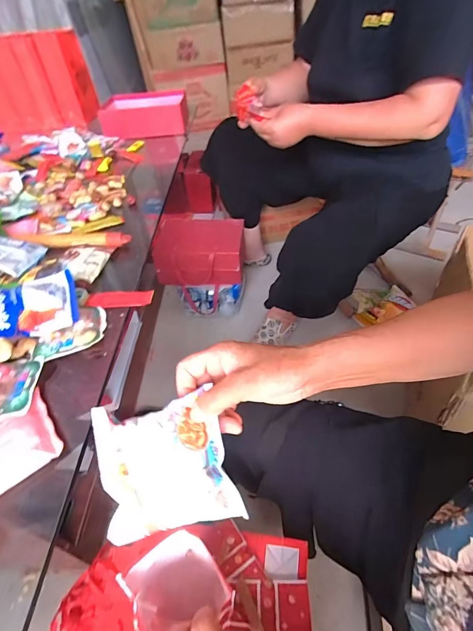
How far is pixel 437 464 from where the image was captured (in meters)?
0.385

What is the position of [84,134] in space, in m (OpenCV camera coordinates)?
(-0.481, -0.570, 1.160)

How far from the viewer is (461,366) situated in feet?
1.152

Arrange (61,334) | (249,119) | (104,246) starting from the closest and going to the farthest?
(61,334) < (104,246) < (249,119)

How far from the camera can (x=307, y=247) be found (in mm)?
806

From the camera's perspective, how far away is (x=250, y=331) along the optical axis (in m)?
1.268

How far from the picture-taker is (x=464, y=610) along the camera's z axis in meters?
0.254

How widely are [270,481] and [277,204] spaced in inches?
38.33

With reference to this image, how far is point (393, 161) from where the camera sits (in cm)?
82.6

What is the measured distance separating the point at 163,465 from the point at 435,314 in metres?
0.290

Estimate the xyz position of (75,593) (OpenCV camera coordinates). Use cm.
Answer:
(-23.7, 41.0, 50.9)

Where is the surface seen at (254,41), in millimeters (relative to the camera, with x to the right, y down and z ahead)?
(104, -1556, 2090)

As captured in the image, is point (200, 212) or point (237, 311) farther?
point (200, 212)

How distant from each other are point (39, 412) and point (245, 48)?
2.441 m

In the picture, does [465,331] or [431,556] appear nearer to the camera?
[431,556]

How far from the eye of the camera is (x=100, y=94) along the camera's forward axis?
7.378 feet

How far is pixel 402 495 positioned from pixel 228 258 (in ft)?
2.601

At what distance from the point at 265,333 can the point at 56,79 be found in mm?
1129

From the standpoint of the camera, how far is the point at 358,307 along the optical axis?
1162 mm

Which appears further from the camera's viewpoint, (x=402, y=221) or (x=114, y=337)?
(x=402, y=221)

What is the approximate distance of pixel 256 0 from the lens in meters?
1.886

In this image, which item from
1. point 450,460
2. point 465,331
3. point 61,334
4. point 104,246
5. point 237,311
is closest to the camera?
point 465,331

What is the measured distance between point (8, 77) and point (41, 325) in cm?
125.1
